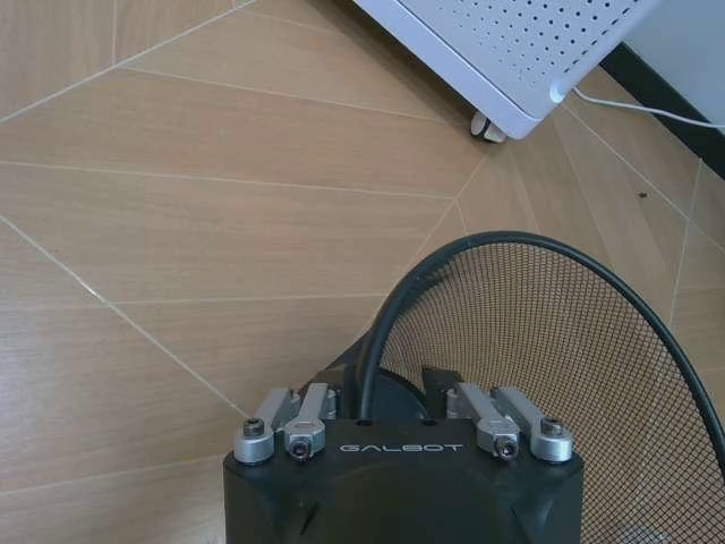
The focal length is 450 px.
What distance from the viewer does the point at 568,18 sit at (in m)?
0.510

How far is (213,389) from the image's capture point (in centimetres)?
41.0

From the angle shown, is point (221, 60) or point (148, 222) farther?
point (221, 60)

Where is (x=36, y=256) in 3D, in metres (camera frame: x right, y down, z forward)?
(-0.291, -0.020, 0.395)

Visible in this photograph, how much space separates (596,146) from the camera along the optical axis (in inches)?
33.36

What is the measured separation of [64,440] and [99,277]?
14.2 cm

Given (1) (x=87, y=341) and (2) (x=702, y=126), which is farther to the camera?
(2) (x=702, y=126)

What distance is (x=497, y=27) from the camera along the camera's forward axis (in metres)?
0.553

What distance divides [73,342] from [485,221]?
518 mm

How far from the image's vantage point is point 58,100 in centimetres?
46.1

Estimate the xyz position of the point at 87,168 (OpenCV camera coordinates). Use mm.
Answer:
(-277, -111, 445)

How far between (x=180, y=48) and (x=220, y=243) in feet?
0.894

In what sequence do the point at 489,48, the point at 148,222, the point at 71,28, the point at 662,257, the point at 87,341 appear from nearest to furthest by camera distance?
the point at 87,341
the point at 148,222
the point at 71,28
the point at 489,48
the point at 662,257

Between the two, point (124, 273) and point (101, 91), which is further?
point (101, 91)

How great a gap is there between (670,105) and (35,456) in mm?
1223

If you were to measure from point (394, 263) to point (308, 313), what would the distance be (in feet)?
0.435

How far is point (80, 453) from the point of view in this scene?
13.87 inches

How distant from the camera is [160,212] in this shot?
1.497ft

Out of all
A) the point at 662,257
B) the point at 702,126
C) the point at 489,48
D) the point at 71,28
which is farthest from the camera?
the point at 702,126

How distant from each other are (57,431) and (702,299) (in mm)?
957

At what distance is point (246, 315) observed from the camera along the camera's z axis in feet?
1.474

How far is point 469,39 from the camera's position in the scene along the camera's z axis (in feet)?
1.903

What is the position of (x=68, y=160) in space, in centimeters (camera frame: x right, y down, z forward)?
(-29.3, -11.8, 44.0)
